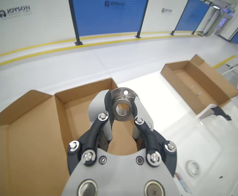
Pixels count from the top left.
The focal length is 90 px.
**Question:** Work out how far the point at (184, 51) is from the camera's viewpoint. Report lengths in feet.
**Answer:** 7.3ft.

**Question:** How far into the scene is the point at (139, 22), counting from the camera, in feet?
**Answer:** 6.3ft.

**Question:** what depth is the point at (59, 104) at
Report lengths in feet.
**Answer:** 1.0ft.

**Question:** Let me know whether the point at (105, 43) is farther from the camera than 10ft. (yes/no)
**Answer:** No.

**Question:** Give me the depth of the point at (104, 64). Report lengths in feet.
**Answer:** 5.1ft.

